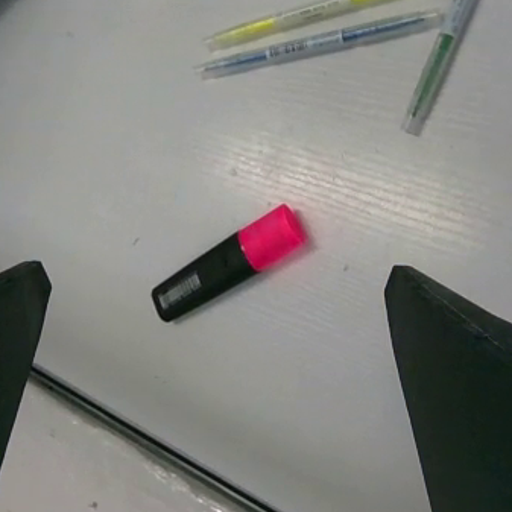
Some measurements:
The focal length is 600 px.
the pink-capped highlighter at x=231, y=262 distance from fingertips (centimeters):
19.1
